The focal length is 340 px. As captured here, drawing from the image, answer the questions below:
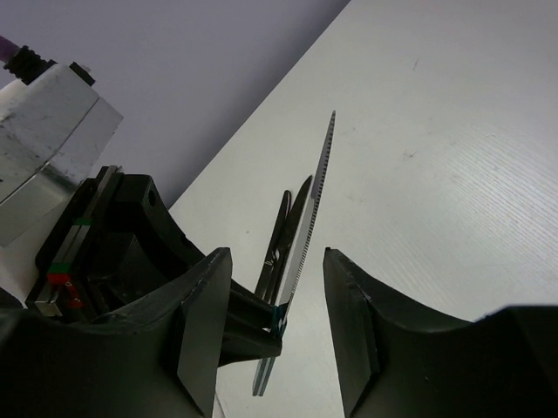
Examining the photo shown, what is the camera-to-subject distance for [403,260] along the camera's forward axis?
387 mm

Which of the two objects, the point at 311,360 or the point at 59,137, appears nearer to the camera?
the point at 59,137

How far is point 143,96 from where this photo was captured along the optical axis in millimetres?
554

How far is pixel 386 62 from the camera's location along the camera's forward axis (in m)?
0.482

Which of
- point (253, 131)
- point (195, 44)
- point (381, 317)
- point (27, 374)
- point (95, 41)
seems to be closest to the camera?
point (27, 374)

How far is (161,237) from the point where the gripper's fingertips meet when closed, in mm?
55

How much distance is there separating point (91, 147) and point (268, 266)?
1.350 ft

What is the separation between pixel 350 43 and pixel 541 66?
0.261m

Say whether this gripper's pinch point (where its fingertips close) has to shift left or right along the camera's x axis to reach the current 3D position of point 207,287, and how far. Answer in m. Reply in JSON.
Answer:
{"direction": "left", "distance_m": 0.020}

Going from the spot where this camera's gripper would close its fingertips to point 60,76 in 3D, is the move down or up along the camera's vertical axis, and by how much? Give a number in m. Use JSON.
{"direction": "up", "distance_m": 0.059}

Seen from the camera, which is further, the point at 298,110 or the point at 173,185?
the point at 173,185

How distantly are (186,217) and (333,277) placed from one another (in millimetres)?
564

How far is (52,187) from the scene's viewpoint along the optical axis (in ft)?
0.295

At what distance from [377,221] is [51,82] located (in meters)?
0.378

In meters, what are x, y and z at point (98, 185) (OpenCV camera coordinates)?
(-0.081, -0.010, 0.157)

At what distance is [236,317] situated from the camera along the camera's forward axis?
18.2 centimetres

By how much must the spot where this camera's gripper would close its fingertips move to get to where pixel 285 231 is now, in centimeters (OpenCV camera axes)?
(1.4, 1.3, 34.7)

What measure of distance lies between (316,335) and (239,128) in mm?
388

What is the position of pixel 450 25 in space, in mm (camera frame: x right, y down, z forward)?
(226, -236, 440)

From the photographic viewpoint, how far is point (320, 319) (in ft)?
1.396

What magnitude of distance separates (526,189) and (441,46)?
218 millimetres

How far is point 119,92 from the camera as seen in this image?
0.533 meters

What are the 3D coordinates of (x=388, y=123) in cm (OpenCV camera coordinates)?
(14.8, -11.1, 45.2)

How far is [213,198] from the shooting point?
618 millimetres

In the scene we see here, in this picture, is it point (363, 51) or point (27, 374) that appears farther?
point (363, 51)

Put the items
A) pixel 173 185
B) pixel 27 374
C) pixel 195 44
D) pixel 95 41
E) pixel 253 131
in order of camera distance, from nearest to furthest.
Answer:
pixel 27 374
pixel 95 41
pixel 195 44
pixel 253 131
pixel 173 185

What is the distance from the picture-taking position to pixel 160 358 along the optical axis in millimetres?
64
